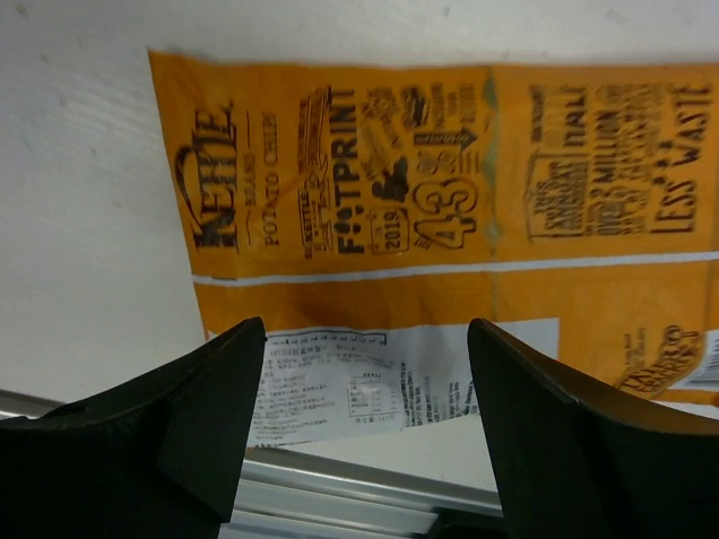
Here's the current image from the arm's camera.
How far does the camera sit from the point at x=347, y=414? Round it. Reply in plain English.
20 centimetres from the camera.
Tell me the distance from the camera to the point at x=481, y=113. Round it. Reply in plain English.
The depth is 17 centimetres.
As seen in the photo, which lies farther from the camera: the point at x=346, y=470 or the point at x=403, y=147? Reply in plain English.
That's the point at x=346, y=470.
